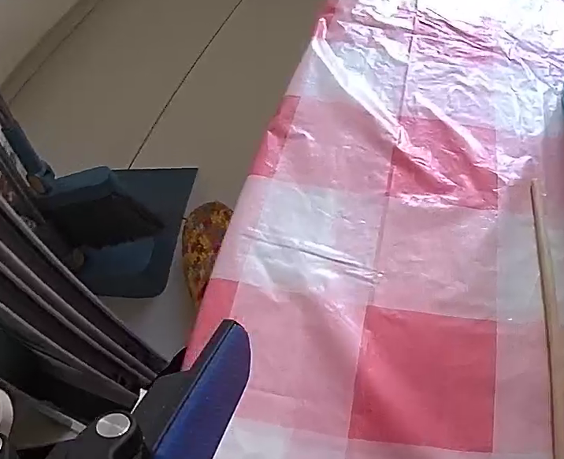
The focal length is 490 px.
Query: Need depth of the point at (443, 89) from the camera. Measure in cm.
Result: I'd estimate 26.3 cm.
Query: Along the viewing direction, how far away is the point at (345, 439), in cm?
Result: It's roughly 16.9 cm from the lens.
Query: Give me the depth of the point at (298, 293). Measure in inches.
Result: Around 8.1 in.
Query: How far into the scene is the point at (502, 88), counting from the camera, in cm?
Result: Depth: 25.8 cm.
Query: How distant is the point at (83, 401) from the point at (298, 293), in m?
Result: About 0.544 m, straight-line.
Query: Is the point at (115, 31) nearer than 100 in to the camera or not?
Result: Yes
